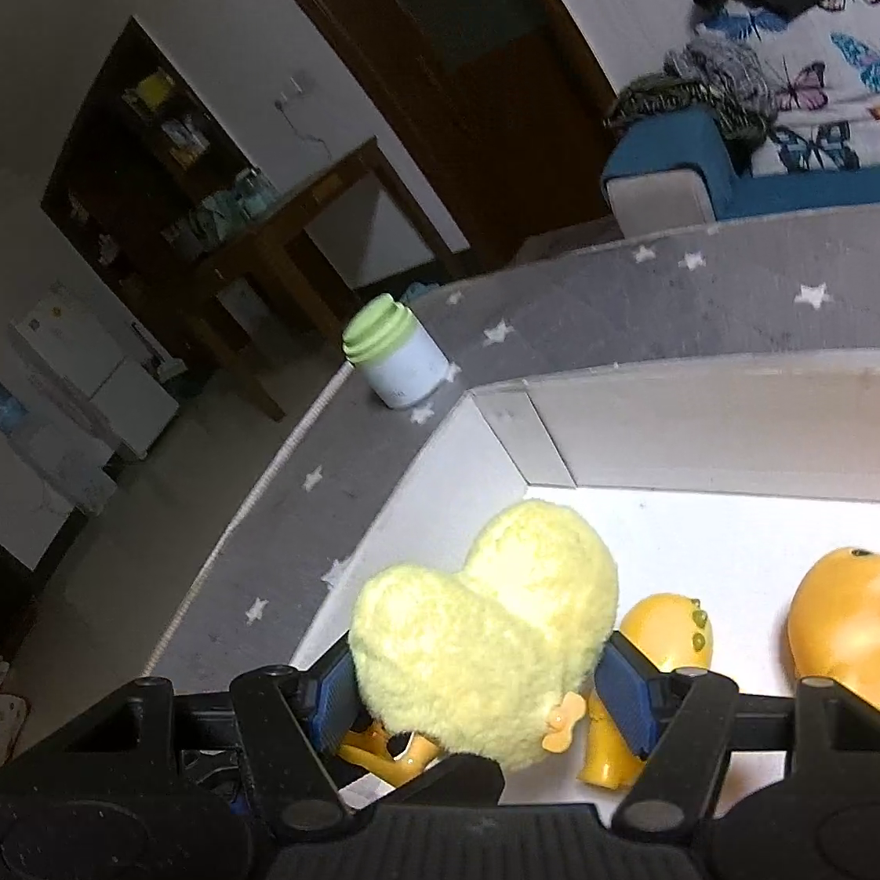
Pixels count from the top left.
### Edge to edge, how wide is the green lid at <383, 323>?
2.3 in.

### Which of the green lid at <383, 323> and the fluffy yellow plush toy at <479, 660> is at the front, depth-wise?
The fluffy yellow plush toy.

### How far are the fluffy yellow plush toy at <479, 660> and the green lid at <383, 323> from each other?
14.0 in.

